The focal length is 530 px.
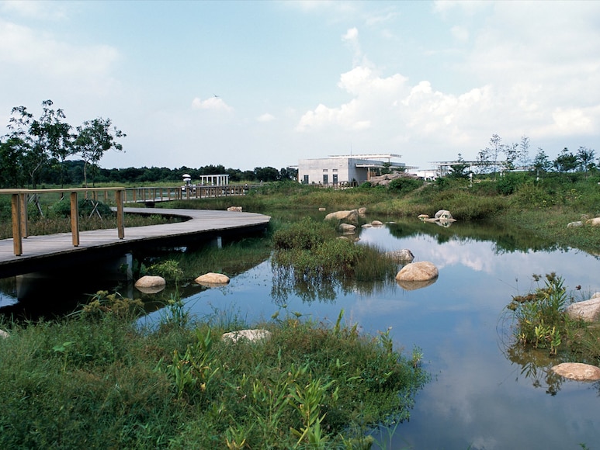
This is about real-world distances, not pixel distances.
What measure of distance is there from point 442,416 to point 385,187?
33309 mm

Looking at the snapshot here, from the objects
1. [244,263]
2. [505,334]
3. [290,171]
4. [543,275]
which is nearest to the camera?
[505,334]

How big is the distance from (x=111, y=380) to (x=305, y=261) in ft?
24.1

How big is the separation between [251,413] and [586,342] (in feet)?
13.5

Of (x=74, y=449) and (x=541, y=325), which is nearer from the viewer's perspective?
(x=74, y=449)

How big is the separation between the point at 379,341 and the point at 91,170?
1878 centimetres

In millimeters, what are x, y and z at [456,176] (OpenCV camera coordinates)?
(10875, -3365, 36185)

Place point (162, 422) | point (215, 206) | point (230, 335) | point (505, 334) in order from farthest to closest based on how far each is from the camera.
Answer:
1. point (215, 206)
2. point (505, 334)
3. point (230, 335)
4. point (162, 422)

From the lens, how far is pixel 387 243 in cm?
1621

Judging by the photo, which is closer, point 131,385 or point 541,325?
point 131,385

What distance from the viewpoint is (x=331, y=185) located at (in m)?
46.0

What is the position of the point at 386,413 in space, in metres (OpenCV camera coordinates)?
(0.75, 1.63, 4.54)

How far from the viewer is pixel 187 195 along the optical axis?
102 ft

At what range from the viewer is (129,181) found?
52.9m

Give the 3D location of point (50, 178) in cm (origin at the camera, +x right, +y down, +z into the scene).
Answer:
(-1470, -277, 3206)

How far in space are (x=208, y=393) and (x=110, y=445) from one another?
907mm

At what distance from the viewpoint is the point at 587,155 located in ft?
130

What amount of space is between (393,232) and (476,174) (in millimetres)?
21715

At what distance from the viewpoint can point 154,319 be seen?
288 inches

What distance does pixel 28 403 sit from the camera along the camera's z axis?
331 centimetres

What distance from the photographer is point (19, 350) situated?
4.33m

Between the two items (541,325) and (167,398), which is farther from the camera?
(541,325)

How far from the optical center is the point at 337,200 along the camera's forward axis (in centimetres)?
3498
